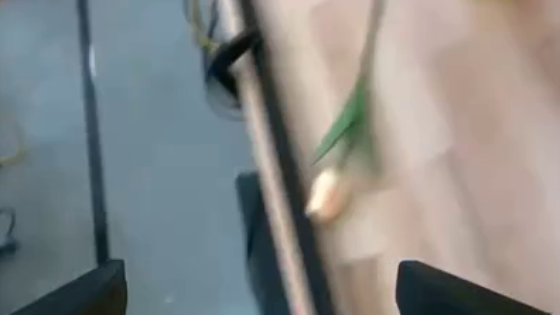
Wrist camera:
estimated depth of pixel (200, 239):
1.51 m
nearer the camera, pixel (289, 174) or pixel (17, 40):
pixel (289, 174)
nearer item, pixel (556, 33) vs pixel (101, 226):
pixel (556, 33)
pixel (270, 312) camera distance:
0.81 m
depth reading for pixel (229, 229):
1.47 m
